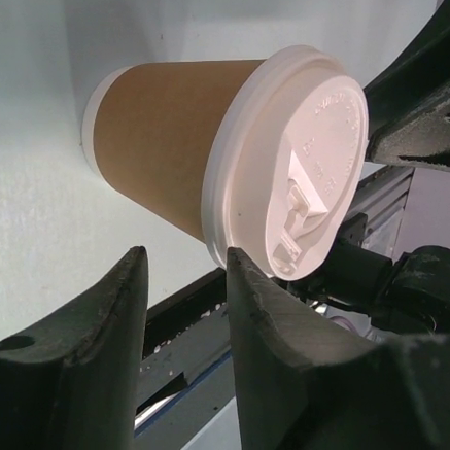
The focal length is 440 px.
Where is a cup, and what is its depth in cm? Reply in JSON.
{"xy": [226, 140], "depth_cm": 13.6}
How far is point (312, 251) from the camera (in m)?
0.176
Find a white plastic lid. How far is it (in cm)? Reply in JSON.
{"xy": [286, 156], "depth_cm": 14.1}
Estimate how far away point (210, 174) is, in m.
0.139
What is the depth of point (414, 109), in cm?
18.5
